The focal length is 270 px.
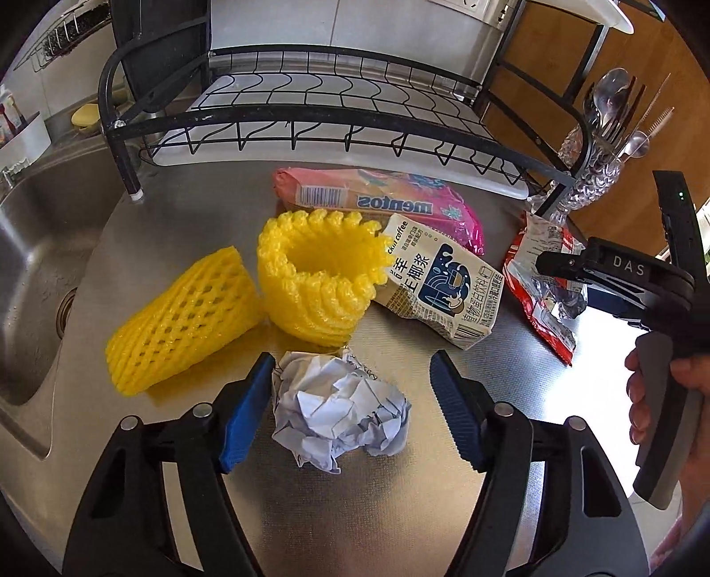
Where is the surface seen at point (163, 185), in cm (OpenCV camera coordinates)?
(-17.3, -9.1, 19.0)

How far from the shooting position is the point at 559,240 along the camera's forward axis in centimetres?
20.0

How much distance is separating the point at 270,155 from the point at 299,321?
14.8 cm

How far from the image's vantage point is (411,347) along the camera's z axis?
15.9 centimetres

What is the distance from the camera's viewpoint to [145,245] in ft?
0.518

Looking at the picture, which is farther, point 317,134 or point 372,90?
point 372,90

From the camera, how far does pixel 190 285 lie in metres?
0.104

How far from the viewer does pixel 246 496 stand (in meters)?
0.099

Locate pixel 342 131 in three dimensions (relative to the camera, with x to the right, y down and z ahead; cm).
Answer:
(-1.1, -12.6, 19.6)

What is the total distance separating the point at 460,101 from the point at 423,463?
0.440 m

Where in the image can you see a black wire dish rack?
(311, 102)

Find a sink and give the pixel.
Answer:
[31,249]

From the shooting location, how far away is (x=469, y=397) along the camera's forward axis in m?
0.080

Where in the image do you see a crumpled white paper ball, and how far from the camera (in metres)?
(342,409), 0.090 metres

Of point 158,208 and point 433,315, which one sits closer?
point 433,315

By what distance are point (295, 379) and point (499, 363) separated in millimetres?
139

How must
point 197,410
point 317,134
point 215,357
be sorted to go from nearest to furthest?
point 197,410, point 215,357, point 317,134

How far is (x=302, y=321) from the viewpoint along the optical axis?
90 millimetres

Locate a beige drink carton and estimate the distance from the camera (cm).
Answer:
[439,289], 15.4 cm

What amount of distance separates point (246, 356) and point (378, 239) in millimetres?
102

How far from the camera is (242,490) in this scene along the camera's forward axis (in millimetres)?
100
